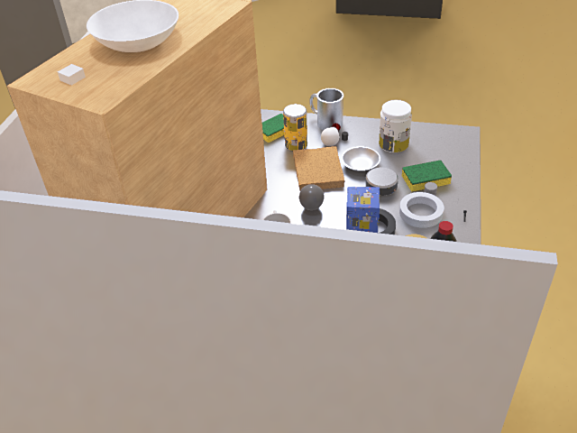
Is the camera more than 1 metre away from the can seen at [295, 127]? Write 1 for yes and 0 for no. 1
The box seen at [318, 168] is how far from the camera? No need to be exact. About 1.8 metres.
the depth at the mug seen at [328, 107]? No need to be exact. Roughly 1.9 metres from the viewpoint.
